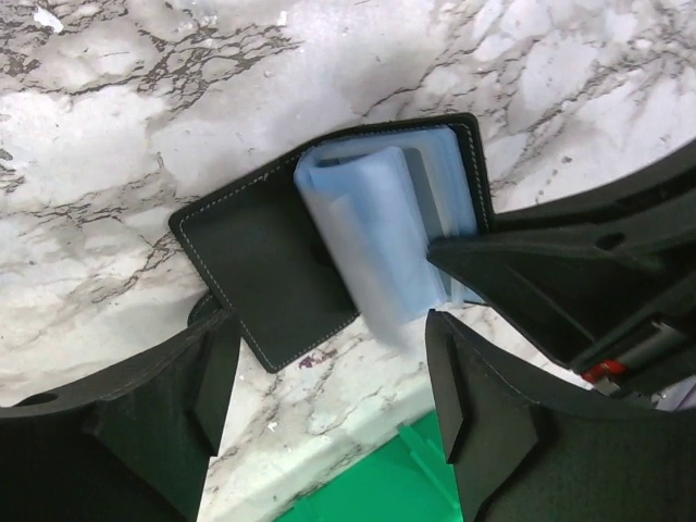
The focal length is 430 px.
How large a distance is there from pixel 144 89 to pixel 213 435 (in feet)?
0.436

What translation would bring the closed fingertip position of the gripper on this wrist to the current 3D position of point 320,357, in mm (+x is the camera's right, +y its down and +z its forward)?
(-12, 37, 110)

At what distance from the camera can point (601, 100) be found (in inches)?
11.60

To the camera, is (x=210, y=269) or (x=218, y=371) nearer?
(x=218, y=371)

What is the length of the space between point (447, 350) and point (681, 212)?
87 millimetres

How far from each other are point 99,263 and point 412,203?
0.452ft

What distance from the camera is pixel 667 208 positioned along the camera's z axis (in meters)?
0.139

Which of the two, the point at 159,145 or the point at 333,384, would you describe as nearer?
the point at 159,145

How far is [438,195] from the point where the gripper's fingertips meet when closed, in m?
0.075

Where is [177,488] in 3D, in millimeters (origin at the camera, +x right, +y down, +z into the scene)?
(-40, 51, 97)

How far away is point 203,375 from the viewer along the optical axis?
11.3cm

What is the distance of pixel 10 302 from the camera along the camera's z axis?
171 mm

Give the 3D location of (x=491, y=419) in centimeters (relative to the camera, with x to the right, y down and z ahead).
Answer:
(2.8, 3.1, 8.5)

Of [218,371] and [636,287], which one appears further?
[636,287]

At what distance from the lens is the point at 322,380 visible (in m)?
0.267

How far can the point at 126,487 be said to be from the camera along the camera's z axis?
0.247 feet

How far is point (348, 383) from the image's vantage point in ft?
0.916

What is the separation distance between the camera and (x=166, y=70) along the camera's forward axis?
0.167m

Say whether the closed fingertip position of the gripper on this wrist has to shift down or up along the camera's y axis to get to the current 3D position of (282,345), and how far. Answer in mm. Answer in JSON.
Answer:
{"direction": "down", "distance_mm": 25}

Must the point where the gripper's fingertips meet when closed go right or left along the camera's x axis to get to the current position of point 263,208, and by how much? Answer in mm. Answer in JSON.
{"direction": "left", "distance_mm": 35}

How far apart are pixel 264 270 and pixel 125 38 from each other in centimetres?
11.2

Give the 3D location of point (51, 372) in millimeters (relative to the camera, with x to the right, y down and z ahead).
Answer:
(-134, 48, 189)

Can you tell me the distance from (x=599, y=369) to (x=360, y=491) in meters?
0.190

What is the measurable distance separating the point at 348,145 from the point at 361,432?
0.207 metres

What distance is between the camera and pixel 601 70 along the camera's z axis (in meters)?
0.283

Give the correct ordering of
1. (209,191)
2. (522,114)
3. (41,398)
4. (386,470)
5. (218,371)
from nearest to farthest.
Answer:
(41,398) < (218,371) < (209,191) < (522,114) < (386,470)

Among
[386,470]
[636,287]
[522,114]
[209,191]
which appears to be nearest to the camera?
[636,287]
